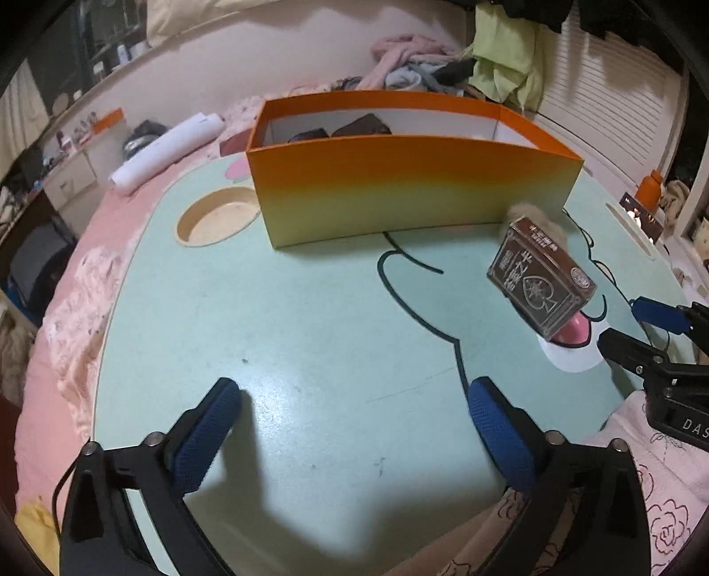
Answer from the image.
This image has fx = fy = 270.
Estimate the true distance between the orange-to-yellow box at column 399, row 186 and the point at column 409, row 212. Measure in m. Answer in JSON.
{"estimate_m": 0.021}
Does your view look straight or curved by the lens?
Curved, like a wide-angle fisheye
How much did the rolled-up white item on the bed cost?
Can't tell from the photo
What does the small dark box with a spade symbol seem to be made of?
Thin cardboard
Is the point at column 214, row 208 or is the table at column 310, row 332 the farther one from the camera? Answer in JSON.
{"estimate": "point at column 214, row 208"}
